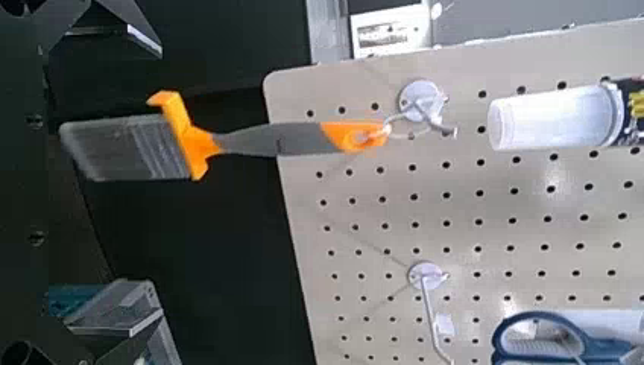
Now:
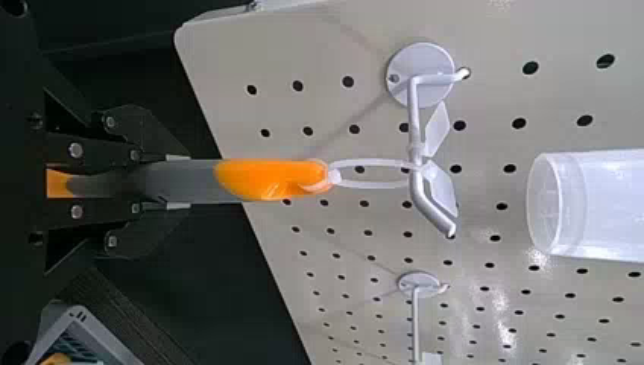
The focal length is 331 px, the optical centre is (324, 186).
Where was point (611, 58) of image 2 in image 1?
[524, 88]
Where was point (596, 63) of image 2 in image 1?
[516, 90]
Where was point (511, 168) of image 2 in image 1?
[481, 161]
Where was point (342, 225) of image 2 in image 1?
[365, 221]
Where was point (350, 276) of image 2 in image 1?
[368, 273]
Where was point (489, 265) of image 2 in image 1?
[478, 249]
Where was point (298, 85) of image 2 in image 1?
[342, 110]
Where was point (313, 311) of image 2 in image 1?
[333, 321]
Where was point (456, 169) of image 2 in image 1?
[446, 165]
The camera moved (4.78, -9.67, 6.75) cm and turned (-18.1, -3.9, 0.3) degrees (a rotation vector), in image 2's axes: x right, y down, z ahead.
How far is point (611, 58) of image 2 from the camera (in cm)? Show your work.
Same point in image 1: (524, 88)
Lens distortion: small
With the camera's turn undone = (524, 88) rotated by (18.1, 3.9, -0.3) degrees = (594, -53)
Shift in y = -53 - 58 = -111 px
Pixels from centre = -53 - 186 = -239 px
Depth = (focal length × move down - pixels from centre × move ahead) / shift = (331 × (-9.67) - (-239) × 6.75) / (-111) = (-3200.77 - (-1613.25)) / (-111) = -1587.52 / (-111) = 14.3 cm
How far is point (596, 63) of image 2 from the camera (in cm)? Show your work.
Same point in image 1: (516, 90)
Lens distortion: small
With the camera's turn undone = (516, 90) rotated by (18.1, 3.9, -0.3) degrees = (583, -50)
Shift in y = -50 - 63 = -113 px
Pixels from centre = -50 - 186 = -236 px
Depth = (focal length × move down - pixels from centre × move ahead) / shift = (331 × (-9.67) - (-236) × 6.75) / (-113) = (-3200.77 - (-1593)) / (-113) = -1607.77 / (-113) = 14.2 cm
